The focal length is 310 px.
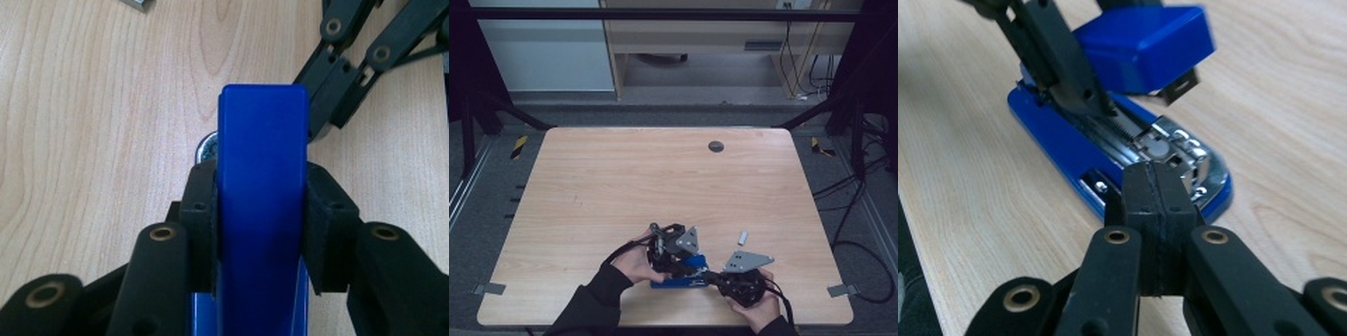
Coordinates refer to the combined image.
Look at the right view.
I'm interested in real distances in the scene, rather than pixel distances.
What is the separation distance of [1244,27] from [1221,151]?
11.1cm

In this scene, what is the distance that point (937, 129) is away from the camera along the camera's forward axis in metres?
0.19

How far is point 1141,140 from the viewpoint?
0.436ft

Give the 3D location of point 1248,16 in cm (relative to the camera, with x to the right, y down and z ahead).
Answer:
(8.9, -10.8, 21.6)

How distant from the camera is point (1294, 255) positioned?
0.395 feet

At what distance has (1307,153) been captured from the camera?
0.15 m

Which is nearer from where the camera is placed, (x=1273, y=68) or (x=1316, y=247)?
(x=1316, y=247)

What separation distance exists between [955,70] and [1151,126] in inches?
6.53

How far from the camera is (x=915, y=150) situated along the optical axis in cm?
17.9

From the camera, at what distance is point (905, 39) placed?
254 mm

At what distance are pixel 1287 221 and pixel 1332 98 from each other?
8.3 centimetres

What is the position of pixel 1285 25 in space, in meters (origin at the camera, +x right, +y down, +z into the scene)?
(0.110, -0.096, 0.205)

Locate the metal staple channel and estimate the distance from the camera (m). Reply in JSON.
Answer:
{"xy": [1167, 143], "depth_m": 0.133}

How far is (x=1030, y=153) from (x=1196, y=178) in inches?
3.60

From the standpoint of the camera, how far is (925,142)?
0.596ft

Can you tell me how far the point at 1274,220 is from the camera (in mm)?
130

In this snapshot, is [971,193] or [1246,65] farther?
[1246,65]
